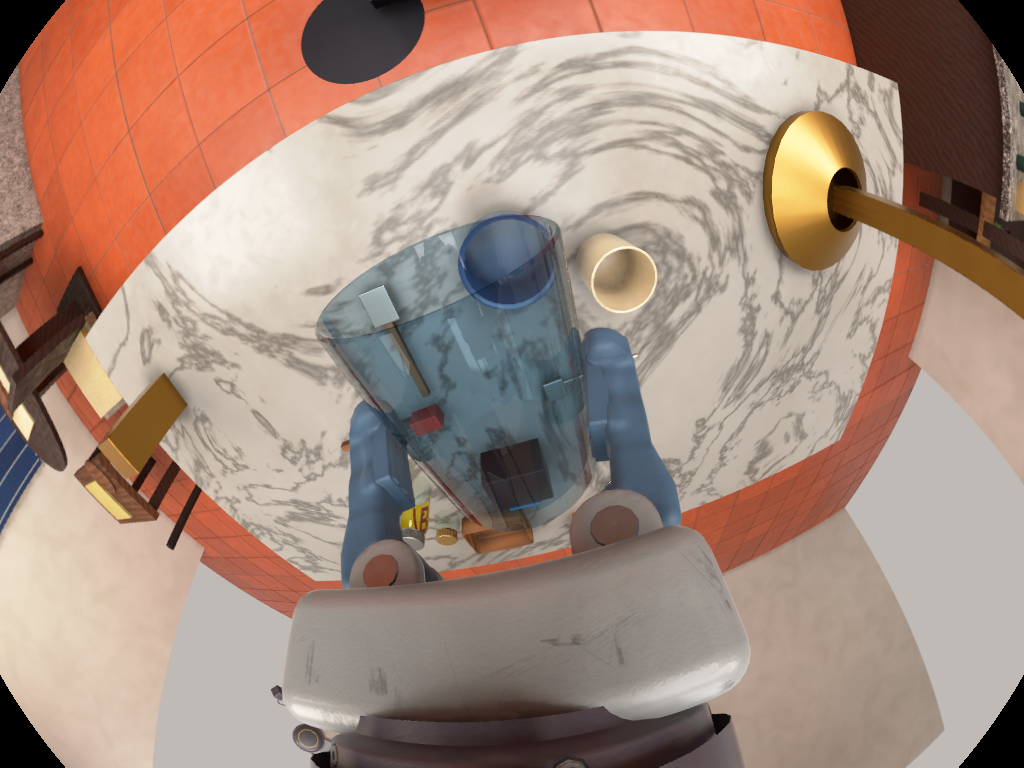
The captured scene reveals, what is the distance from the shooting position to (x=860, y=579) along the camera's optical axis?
8.496ft

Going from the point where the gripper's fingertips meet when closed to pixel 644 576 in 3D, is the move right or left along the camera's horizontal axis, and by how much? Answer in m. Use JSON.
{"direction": "right", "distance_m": 0.026}

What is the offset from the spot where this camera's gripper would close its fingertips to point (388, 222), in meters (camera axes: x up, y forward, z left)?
(0.186, 0.238, 0.132)

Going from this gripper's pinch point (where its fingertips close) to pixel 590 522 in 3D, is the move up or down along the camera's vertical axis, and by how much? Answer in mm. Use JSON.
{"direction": "down", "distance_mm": 25}

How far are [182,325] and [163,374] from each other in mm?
137

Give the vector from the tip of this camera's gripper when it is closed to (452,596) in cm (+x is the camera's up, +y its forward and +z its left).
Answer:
(-2.9, -7.8, 0.0)

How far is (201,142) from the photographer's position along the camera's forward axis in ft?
2.49

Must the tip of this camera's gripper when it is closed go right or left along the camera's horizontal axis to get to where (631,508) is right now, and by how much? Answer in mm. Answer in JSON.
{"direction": "right", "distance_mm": 32}

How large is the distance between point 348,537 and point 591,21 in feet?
4.71

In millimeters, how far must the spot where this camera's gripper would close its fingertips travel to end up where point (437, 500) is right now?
597

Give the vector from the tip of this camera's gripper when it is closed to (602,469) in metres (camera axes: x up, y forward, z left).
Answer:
(-0.161, 0.522, -0.180)

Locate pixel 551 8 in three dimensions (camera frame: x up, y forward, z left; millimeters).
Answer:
(1230, 687, -129)

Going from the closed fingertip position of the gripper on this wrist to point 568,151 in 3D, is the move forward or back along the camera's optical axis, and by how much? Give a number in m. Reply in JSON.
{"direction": "forward", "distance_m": 0.208}

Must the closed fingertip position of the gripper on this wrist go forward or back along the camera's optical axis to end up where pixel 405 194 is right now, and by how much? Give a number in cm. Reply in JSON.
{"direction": "forward", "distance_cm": 22.1}

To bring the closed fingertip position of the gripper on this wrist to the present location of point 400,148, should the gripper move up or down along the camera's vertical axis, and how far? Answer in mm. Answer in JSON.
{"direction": "up", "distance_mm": 256}

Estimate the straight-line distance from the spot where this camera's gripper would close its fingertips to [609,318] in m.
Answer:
0.38

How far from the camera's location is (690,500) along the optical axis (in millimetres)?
763

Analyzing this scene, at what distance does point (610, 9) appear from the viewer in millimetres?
682

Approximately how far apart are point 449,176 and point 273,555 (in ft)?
11.41

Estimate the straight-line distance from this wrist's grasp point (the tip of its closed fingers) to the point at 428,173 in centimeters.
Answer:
32.3
